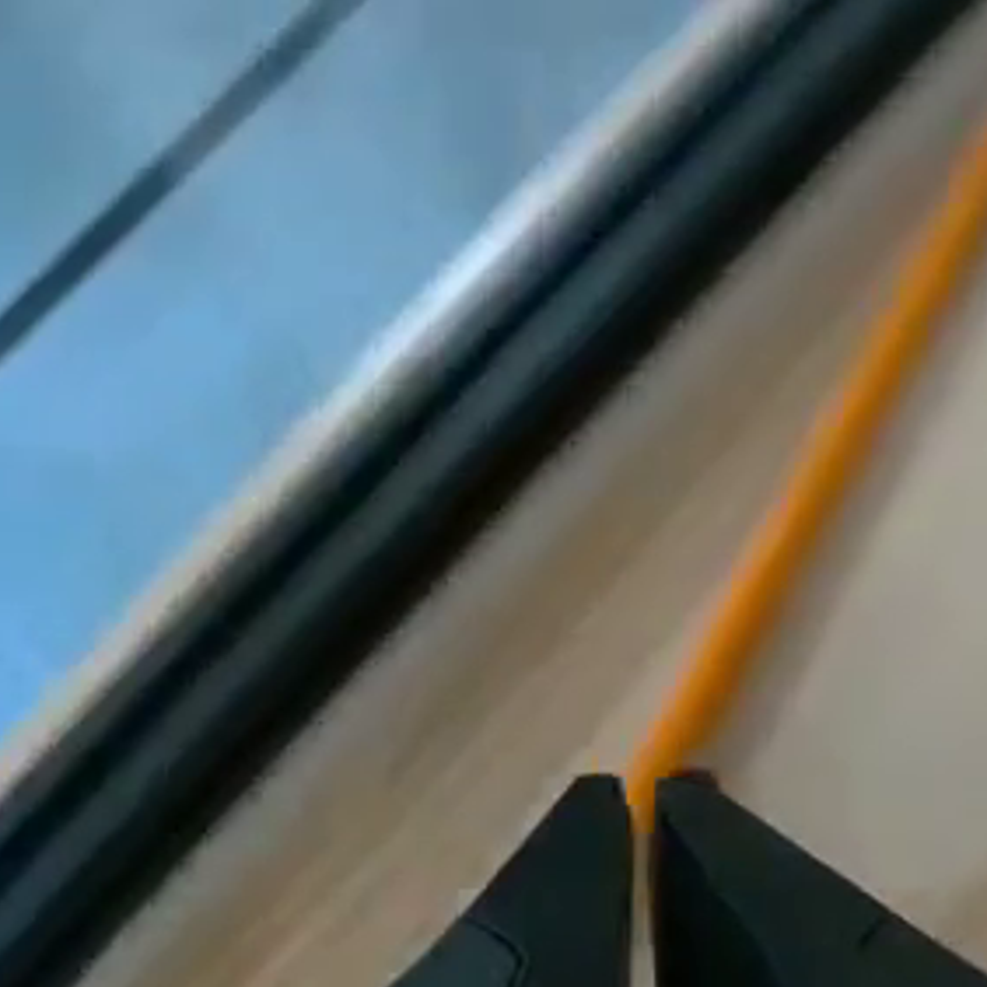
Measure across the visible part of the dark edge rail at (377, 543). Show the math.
Actual size ~ 2.2 cm
Endpoints: (313, 483), (425, 588)
Size in pixels = sqrt((425 - 313)**2 + (588 - 483)**2) = 154 px
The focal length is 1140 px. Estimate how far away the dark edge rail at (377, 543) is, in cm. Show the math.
Distance from the camera = focal length * actual size / size in pixels = 1140 * 2.2 / 154 = 16.3 cm
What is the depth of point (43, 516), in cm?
139.5
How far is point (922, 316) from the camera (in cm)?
16.2
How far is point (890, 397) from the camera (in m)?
0.160
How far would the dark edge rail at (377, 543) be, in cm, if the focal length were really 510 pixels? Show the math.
Distance from the camera = focal length * actual size / size in pixels = 510 * 2.2 / 154 = 7.3 cm
